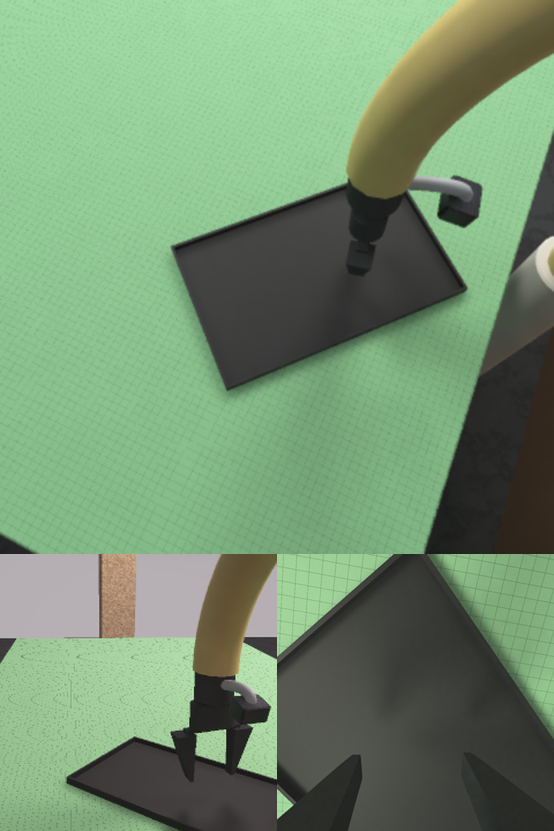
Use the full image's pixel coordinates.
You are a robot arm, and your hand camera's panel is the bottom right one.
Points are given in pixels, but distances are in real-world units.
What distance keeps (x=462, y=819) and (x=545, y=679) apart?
13.6cm

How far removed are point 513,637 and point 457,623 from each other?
1.72 inches

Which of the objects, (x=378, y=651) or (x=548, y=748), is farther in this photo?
(x=548, y=748)

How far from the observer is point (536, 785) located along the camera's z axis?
0.183 m

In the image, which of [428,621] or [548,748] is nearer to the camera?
[428,621]

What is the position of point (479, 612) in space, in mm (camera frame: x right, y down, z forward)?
(45, -57, 155)

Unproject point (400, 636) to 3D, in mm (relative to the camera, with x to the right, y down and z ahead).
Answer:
(-11, -41, 154)

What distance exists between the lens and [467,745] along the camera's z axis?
0.570ft

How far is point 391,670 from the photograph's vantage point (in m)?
0.159

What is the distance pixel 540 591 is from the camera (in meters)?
0.154

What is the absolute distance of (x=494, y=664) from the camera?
154mm

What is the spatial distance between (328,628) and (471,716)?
125mm

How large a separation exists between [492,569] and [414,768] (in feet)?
0.521

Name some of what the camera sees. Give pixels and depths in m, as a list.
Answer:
- tray (399,710): 0.165 m

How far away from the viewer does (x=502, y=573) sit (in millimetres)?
150

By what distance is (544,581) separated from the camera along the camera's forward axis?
0.153 m

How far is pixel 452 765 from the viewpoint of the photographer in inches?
6.96
